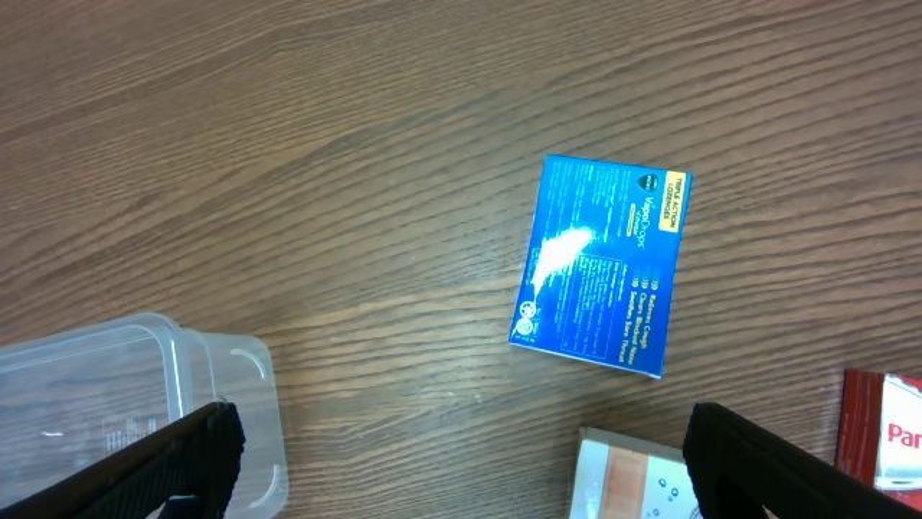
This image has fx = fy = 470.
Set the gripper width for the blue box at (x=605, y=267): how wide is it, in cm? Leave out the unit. 8.1
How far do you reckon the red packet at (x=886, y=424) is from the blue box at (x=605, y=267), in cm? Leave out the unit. 14.8
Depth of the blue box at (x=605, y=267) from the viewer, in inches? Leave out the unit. 10.2
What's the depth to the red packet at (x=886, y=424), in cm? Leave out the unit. 22.0
